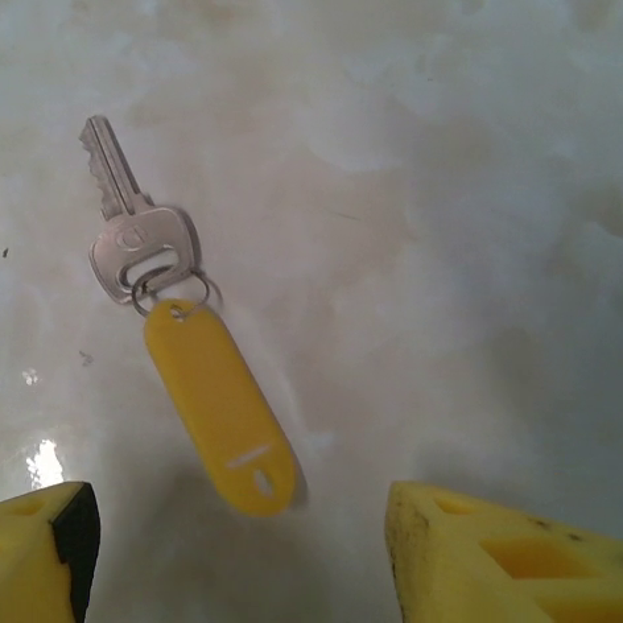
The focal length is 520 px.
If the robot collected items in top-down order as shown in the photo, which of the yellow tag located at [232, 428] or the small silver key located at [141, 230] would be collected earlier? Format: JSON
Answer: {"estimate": "the small silver key"}
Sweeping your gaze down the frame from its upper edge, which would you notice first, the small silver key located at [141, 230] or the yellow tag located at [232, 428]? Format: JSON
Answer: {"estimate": "the small silver key"}
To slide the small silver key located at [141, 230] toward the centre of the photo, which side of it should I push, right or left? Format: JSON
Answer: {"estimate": "left"}
